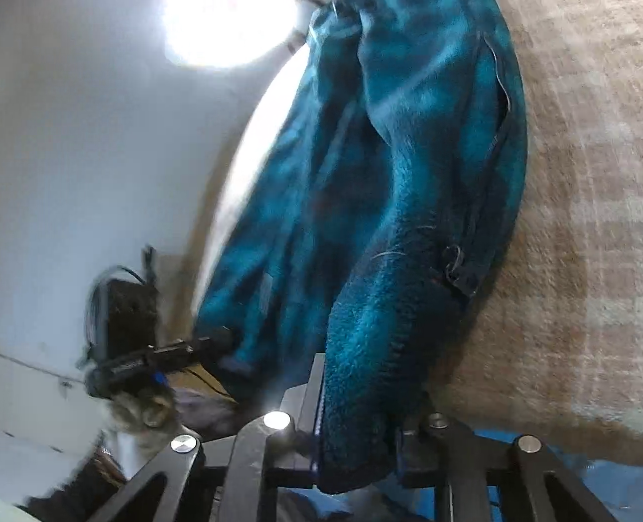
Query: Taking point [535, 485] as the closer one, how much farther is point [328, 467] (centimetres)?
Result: ~3.3 centimeters.
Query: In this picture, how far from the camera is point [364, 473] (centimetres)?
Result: ~7.9 centimeters.
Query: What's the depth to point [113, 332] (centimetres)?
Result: ~23.3 centimeters.
